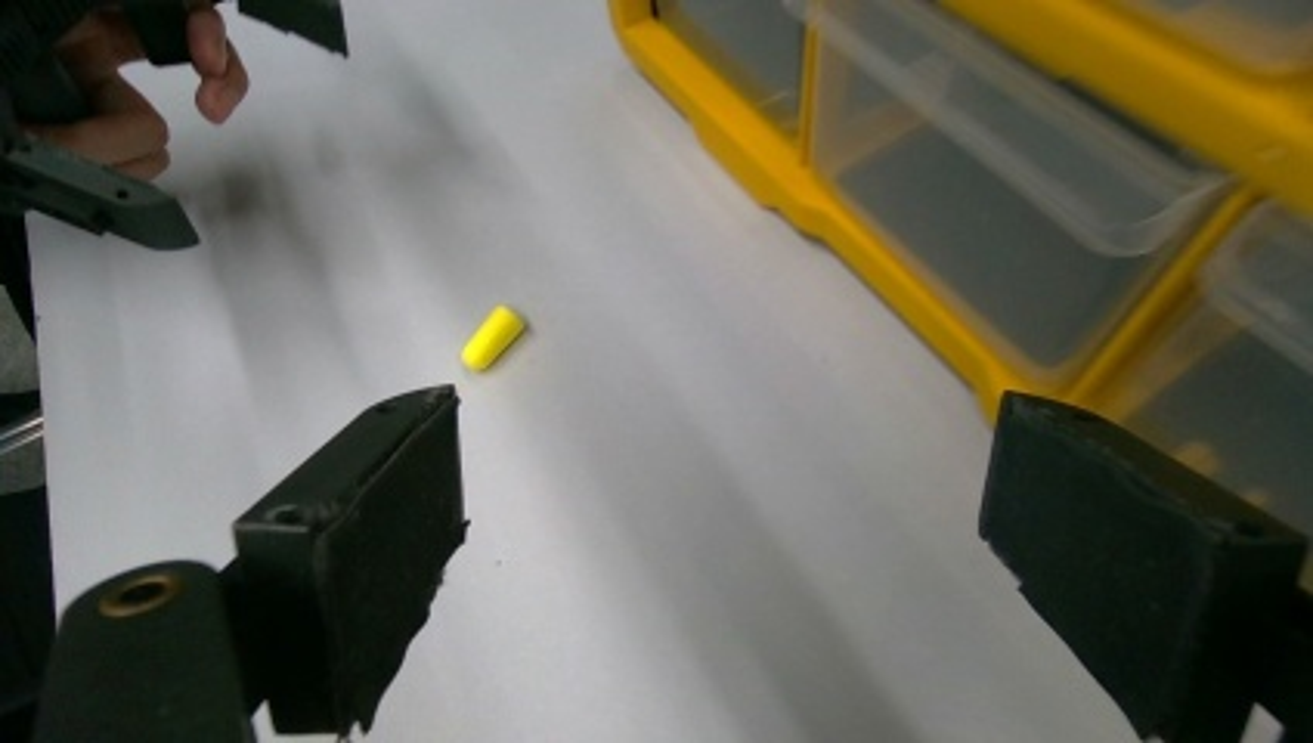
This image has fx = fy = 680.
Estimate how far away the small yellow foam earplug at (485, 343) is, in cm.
23.9
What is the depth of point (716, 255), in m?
0.260
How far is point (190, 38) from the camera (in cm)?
24.2
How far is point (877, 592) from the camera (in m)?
0.189
